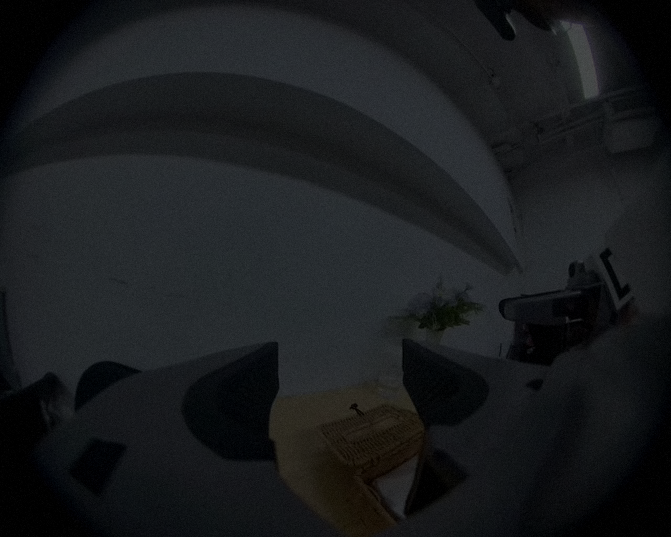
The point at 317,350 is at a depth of 38.0 cm.
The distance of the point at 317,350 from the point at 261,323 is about 15.6 cm.
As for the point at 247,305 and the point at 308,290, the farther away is the point at 308,290.
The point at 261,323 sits 33.1 cm from the camera.
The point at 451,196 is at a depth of 56.4 cm.
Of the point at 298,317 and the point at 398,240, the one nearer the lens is the point at 298,317.
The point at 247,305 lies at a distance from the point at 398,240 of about 50.2 cm.
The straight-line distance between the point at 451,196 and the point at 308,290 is 69.1 cm.
